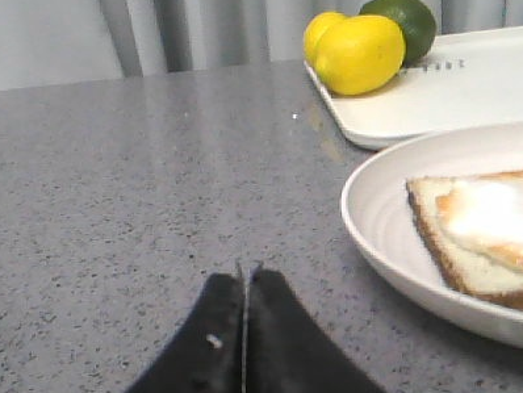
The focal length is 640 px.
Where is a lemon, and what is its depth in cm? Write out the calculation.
Position in the image: (360, 51)
Edge pixels: (314, 54), (404, 54)
Size in pixels = 404 − 314 = 90 px
Real size ≈ 7.5 cm
Distance = focal length × real size / size in pixels = 640 × 7.5 / 90 = 53.3 cm
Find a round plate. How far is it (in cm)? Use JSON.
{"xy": [375, 205], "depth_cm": 32.5}
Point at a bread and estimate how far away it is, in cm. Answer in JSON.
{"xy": [471, 272], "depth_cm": 25.2}
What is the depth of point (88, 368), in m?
0.251
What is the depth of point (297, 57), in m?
0.717
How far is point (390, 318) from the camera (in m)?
0.259
